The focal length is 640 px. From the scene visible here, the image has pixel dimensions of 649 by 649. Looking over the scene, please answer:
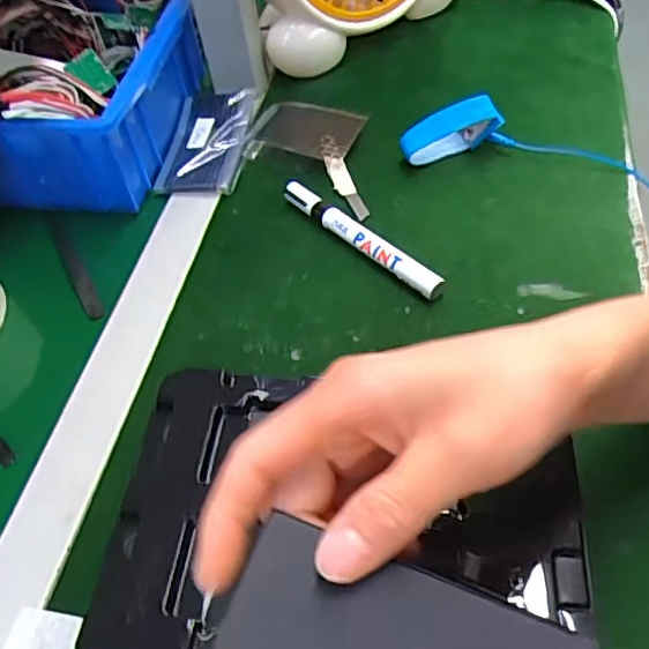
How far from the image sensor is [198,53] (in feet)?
1.79

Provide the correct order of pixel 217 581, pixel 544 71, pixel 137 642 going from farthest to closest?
pixel 544 71, pixel 137 642, pixel 217 581

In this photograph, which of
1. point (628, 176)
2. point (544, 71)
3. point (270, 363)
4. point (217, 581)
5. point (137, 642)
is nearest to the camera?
point (217, 581)

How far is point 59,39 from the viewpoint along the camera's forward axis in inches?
20.40

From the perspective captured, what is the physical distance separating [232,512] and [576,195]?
13.99 inches

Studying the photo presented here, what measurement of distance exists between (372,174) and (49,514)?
312 mm

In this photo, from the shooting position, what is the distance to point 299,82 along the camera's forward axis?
0.56 metres

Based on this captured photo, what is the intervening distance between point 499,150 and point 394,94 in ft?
0.38

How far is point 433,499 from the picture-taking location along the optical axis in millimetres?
201

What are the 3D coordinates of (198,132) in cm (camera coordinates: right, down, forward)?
(-10.1, -15.3, 51.1)

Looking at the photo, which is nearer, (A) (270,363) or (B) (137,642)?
(B) (137,642)

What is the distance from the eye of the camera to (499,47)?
22.92 inches

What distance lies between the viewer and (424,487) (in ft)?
0.66

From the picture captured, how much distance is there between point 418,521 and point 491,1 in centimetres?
58.1

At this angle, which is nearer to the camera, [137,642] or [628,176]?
[137,642]

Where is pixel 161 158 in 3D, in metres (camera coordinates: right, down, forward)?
(-0.129, -0.131, 0.506)

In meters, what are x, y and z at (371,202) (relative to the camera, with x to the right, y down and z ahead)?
(0.034, -0.088, 0.464)

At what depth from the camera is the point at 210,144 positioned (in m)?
0.51

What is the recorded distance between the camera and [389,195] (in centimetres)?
46.9

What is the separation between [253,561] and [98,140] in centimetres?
32.2

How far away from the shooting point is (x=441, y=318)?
1.320 ft

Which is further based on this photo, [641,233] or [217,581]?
[641,233]

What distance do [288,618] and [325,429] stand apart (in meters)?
0.06
